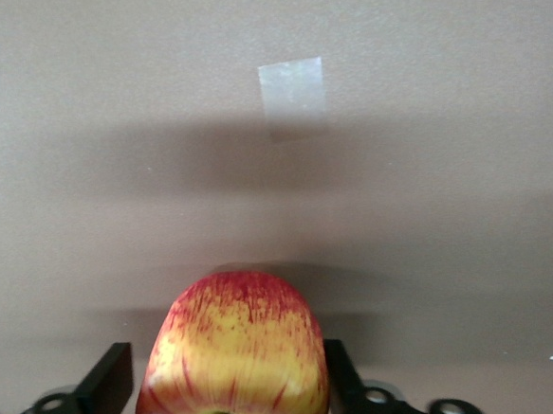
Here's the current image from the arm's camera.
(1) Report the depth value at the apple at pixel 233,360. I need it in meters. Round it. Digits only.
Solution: 0.11
